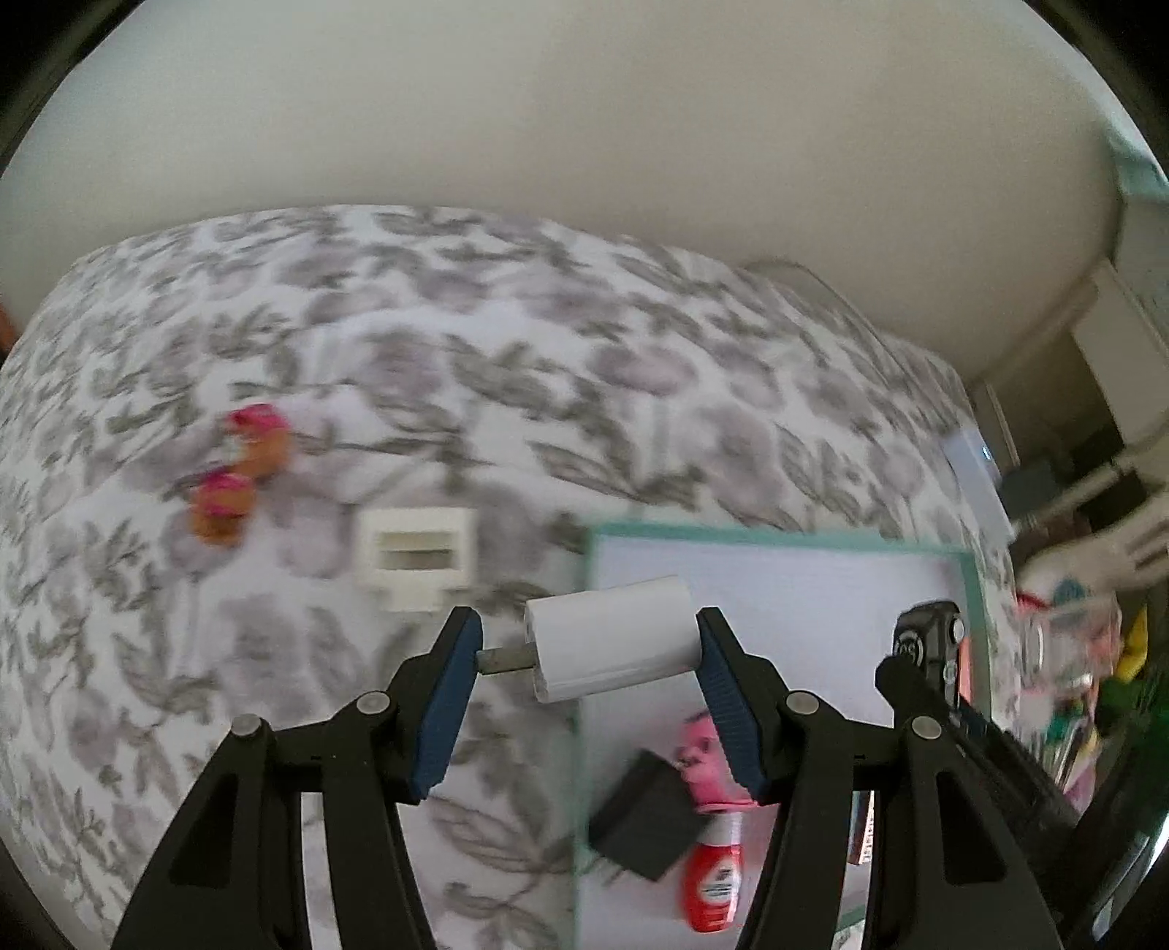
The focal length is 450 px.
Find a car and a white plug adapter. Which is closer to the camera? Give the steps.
Car: pixel (926, 638), depth ≈ 14.4 cm
White plug adapter: pixel (611, 649), depth ≈ 10.5 cm
Compare the depths: 10.5 < 14.4
Closer: white plug adapter
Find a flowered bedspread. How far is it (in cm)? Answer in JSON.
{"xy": [438, 366], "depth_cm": 25.1}
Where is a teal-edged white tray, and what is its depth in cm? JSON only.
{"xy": [774, 538], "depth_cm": 21.6}
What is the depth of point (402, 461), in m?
0.218
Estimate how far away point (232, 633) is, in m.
0.171
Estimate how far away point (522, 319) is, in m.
0.277
